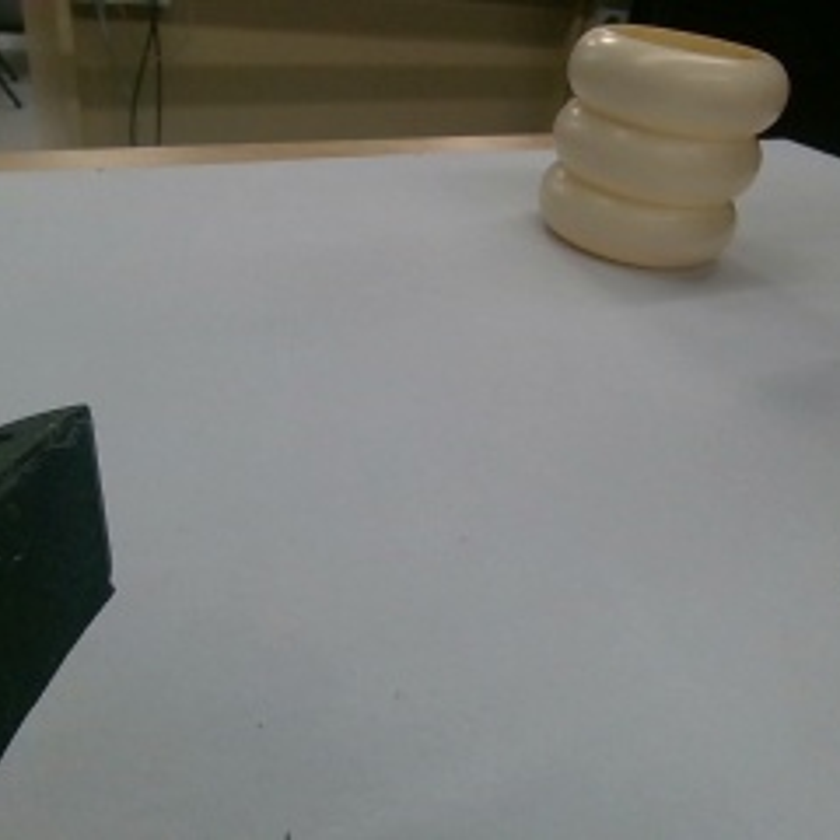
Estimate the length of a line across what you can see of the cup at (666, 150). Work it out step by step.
True span: about 9.8 cm
Endpoints: (554, 125), (756, 170)
Apparent span = sqrt((756 - 554)^2 + (170 - 125)^2) = 207 px
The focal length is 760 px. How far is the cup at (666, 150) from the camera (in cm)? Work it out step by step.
Depth = focal length * true span / apparent span = 760 * 9.8 / 207 = 36.0 cm
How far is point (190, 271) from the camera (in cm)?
32.2
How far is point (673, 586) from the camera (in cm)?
20.4
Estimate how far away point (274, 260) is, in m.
0.341
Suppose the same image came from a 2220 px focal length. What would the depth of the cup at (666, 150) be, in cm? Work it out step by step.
Depth = focal length * true span / apparent span = 2220 * 9.8 / 207 = 105.1 cm
